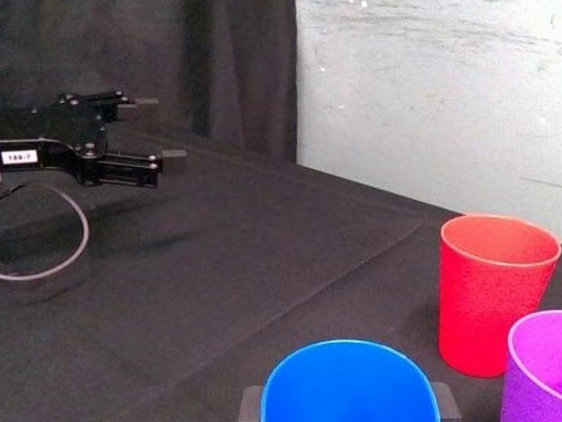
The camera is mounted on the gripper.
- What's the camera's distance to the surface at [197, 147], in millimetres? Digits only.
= 717
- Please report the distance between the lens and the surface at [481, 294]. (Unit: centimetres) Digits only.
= 25.3
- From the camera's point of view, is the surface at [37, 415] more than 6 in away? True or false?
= true
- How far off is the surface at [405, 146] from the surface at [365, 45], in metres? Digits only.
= 0.181
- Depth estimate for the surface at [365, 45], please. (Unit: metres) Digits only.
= 0.849
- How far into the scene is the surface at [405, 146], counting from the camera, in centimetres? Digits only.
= 84.7
